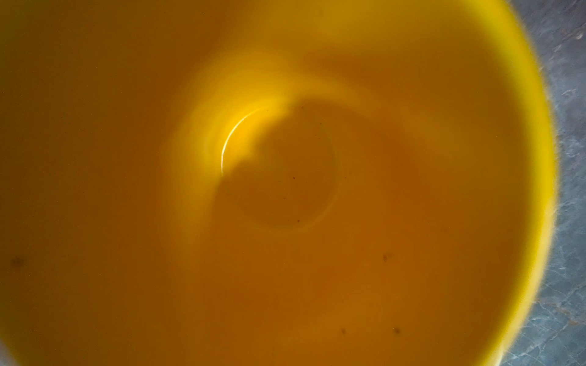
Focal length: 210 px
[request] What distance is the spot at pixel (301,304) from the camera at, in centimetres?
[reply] Roughly 6.5 centimetres
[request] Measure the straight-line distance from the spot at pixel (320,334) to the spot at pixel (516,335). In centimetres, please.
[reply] Roughly 19.2 centimetres
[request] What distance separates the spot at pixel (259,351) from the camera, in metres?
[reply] Roughly 0.058 metres
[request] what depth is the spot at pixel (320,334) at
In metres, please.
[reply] Roughly 0.057 metres
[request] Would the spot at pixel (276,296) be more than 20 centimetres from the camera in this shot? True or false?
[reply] False
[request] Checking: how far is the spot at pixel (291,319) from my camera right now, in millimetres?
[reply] Roughly 73 millimetres
